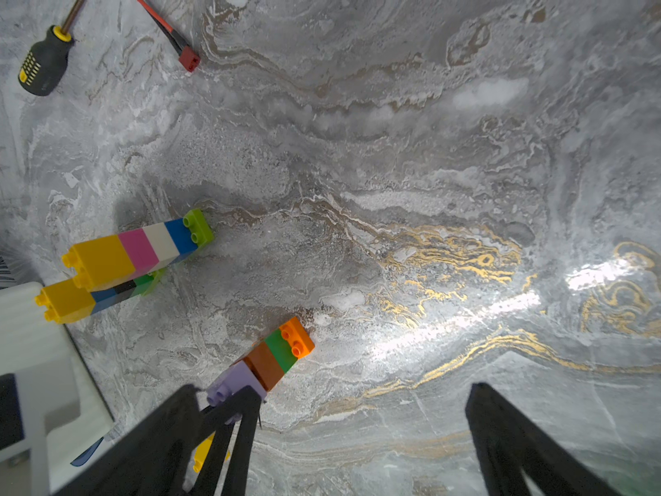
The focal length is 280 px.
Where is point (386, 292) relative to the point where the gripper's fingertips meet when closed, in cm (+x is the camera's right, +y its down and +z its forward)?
(3.7, -1.9, 10.5)

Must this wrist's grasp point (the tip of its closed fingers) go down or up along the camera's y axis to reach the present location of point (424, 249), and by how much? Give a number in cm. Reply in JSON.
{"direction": "up", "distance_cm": 4.8}

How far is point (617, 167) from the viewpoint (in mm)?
124

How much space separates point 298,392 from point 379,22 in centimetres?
28.6

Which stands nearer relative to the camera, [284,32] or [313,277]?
[284,32]

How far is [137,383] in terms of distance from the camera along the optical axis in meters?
0.463

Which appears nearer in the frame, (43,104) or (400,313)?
(400,313)

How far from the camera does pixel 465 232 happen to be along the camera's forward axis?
0.537 feet

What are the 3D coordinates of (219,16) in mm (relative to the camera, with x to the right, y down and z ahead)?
(-83, -161, 207)

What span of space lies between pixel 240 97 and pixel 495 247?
0.676 ft

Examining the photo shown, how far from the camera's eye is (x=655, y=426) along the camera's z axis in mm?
144

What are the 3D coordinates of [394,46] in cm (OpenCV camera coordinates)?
(3.6, -10.7, 15.5)

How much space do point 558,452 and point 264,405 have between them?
30.0 cm

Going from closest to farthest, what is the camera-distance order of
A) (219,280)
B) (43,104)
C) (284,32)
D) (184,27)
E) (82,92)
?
1. (284,32)
2. (184,27)
3. (219,280)
4. (82,92)
5. (43,104)

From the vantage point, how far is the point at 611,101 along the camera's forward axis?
4.71 inches

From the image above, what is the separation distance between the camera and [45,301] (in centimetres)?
26.4

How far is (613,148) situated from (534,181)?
3.2cm

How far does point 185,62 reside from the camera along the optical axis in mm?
223

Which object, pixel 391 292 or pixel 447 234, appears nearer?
pixel 447 234

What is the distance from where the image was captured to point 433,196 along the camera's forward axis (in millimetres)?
167

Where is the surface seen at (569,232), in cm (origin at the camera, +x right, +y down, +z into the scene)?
(12.3, -0.7, 14.0)

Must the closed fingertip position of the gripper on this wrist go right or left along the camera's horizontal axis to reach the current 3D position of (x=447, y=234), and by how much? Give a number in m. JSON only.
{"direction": "right", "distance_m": 0.069}

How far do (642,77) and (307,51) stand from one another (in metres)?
0.171

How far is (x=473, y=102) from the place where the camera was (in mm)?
145

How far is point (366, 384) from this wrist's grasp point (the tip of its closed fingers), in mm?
150

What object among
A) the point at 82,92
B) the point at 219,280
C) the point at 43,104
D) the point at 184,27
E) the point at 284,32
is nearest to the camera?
the point at 284,32

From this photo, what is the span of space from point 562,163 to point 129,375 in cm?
60.3
